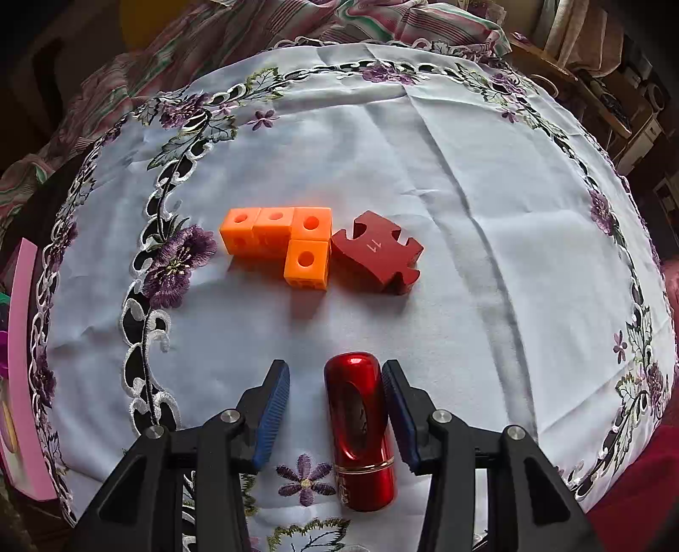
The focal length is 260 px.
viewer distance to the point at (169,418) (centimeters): 11.5
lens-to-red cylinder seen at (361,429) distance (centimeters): 10.0
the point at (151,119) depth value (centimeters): 20.3
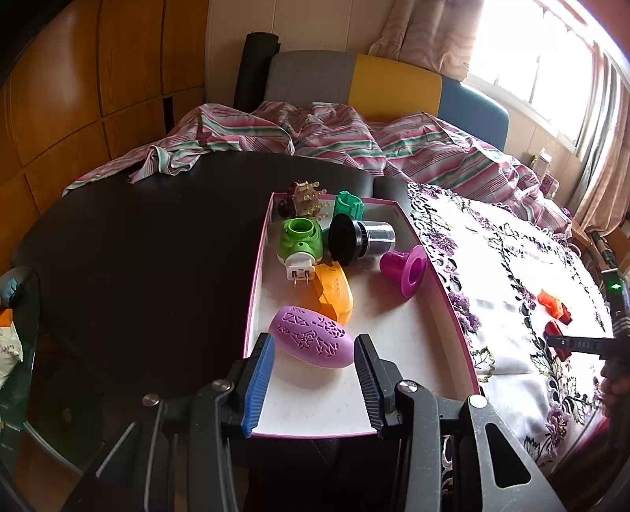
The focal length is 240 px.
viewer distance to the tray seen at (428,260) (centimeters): 25.5
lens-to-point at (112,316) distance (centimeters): 20.5
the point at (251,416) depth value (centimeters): 6.7
